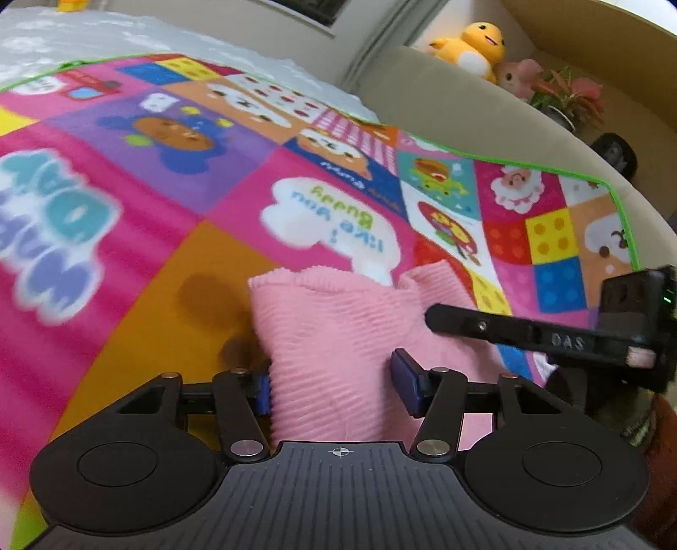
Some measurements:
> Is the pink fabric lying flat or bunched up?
The pink fabric is bunched up.
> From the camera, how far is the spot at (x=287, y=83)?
66.2 centimeters
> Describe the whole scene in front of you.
A piece of pink ribbed fabric is bunched up between my black gripper fingers, above a bright patchwork mat printed with cartoon characters. On the right is another black gripper arm. Behind the mat are a beige padded surface, a yellow toy and a plant with reddish leaves.
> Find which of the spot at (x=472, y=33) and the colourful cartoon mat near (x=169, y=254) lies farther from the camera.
The spot at (x=472, y=33)
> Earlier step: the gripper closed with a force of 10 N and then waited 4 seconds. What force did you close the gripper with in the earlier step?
10 N
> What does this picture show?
It shows a black gripper at a piece of pink ribbed cloth over a colourful cartoon-patterned mat, with a second black robot arm on the right.
